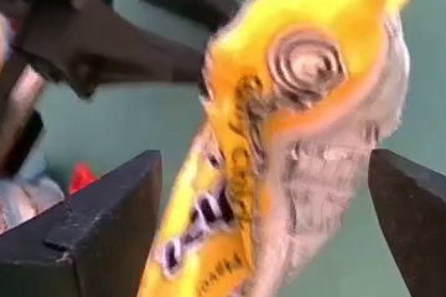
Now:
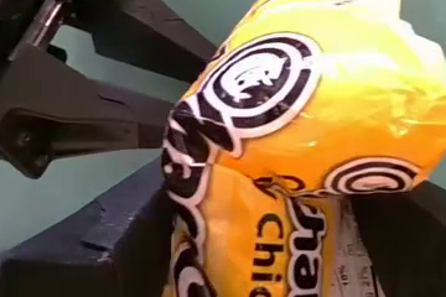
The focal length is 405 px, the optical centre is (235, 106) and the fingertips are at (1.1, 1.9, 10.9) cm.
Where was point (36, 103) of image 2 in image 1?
[96, 44]
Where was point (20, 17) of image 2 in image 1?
out of view
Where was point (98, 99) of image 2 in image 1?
[145, 45]
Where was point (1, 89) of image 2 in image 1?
[70, 31]
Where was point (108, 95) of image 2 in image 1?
[153, 43]
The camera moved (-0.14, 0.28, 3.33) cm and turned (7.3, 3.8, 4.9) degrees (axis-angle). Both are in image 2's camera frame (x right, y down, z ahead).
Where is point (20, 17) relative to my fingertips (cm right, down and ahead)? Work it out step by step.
Match in image 1: out of view, so can't triangulate
Depth ≈ 12.9 cm
Right of the camera = (x - centre x) · depth / focal length = (20 - 235) · 12.9 / 405 = -6.8 cm
Down from the camera = (y - centre y) · depth / focal length = (17 - 106) · 12.9 / 405 = -2.8 cm
Offset = (right, down, depth) - fingertips = (-6.8, -2.8, 12.9) - (1.1, 1.9, 10.9) = (-7.9, -4.7, 2.0) cm
Would the fingertips close on that exact spot? no
